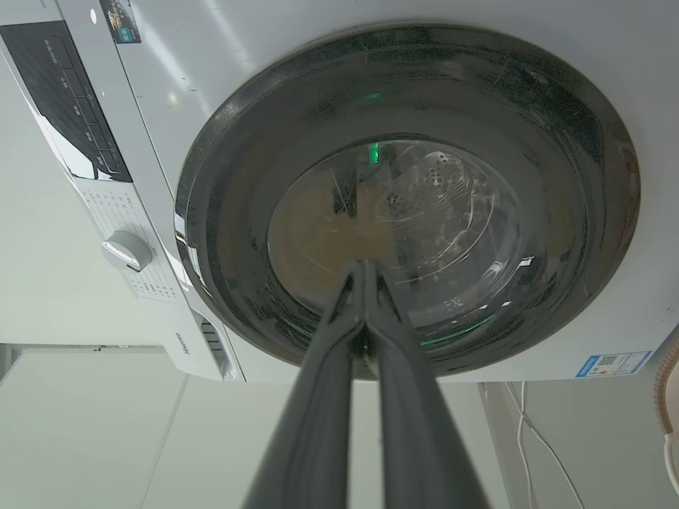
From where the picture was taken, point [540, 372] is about 55.9 centimetres away.
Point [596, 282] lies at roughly 38.3 centimetres from the camera.
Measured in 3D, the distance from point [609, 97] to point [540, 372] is 43.7 centimetres.
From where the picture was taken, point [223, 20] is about 29.5 centimetres away.
